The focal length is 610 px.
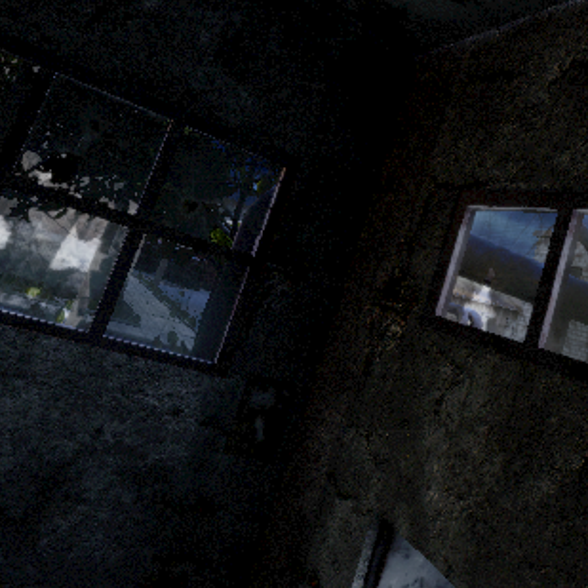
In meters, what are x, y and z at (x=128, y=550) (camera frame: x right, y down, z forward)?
(-1.55, 2.40, 6.77)

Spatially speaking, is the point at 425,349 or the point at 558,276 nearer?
the point at 558,276

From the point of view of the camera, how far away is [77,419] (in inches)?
251

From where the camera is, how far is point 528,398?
4.30m

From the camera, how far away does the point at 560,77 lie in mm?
4708

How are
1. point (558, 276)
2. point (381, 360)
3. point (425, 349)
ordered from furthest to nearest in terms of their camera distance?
point (381, 360)
point (425, 349)
point (558, 276)

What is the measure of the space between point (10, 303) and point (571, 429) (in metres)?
22.1

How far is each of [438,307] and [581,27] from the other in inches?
108

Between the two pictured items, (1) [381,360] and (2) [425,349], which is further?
(1) [381,360]

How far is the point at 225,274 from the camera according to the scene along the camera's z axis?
28.6ft

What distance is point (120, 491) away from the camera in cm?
664

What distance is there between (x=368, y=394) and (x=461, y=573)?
1916 millimetres

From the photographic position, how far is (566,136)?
4.50 meters

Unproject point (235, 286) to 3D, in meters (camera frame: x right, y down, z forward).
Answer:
(-0.77, -0.18, 8.64)

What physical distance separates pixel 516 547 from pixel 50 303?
77.4ft

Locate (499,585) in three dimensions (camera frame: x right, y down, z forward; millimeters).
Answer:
(1337, 1793, 4199)

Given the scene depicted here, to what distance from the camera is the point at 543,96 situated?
485 cm

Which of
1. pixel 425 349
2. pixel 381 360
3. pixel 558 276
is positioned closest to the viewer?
pixel 558 276

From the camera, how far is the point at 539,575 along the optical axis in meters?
3.94

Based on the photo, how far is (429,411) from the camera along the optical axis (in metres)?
5.24

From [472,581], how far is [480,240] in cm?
551

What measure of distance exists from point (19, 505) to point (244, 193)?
784 cm
